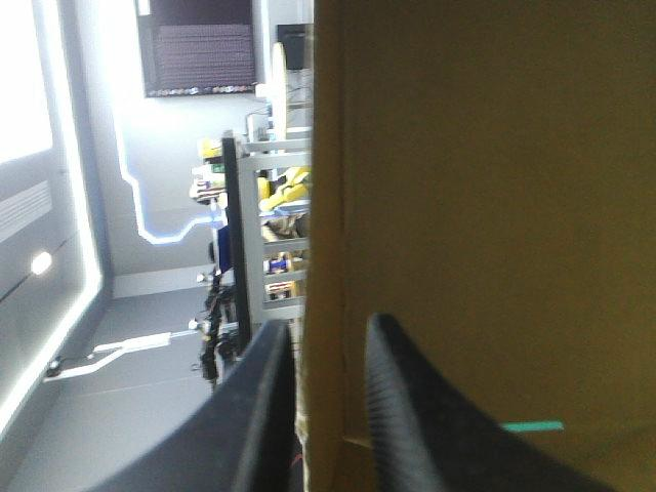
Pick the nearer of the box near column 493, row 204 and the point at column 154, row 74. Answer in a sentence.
That's the box near column 493, row 204.

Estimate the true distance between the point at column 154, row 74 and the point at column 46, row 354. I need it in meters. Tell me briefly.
Straight line: 2.67 meters.

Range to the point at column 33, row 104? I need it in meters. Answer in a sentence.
I'd estimate 3.94 meters.

